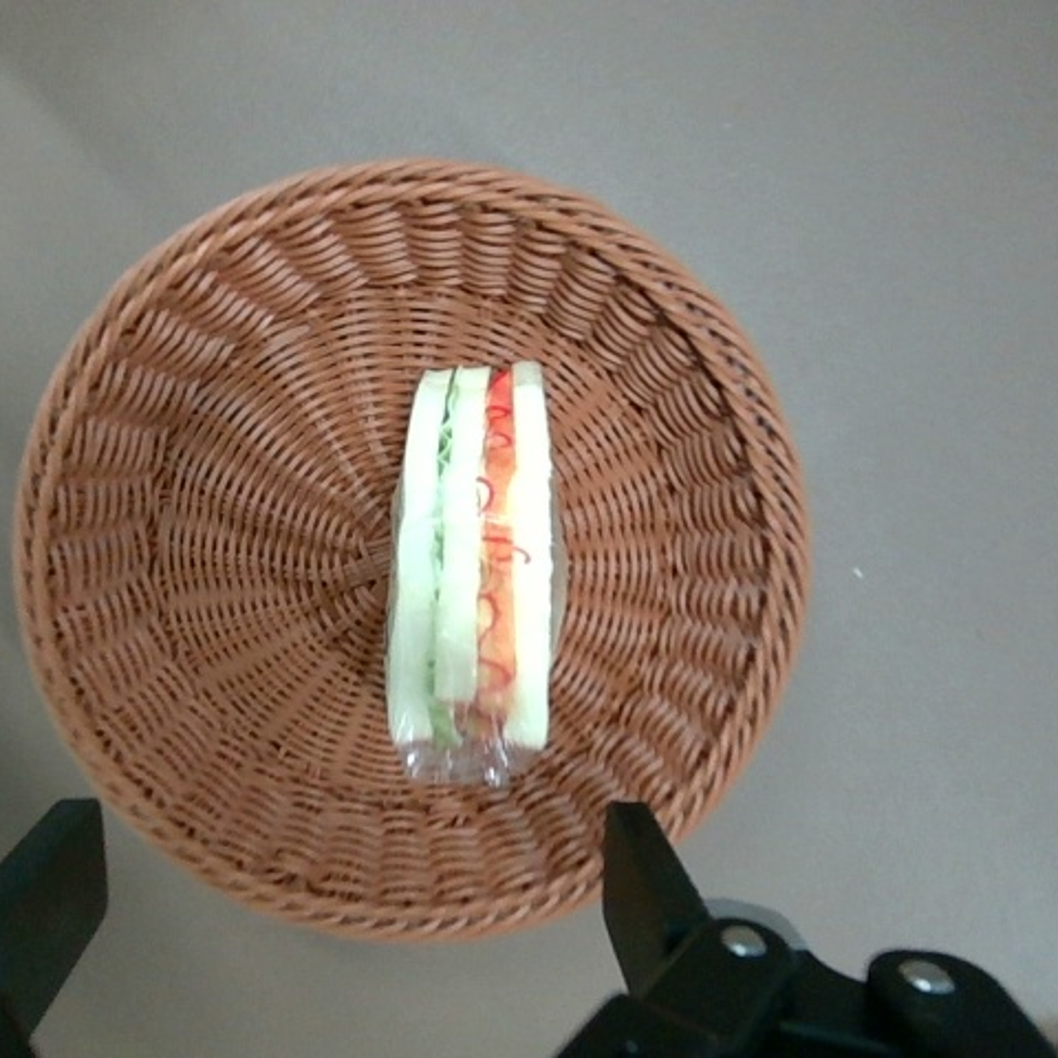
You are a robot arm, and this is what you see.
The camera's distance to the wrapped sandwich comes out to 27.1 cm.
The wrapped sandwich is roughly 5.6 cm across.
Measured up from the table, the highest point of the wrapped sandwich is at 13.4 cm.
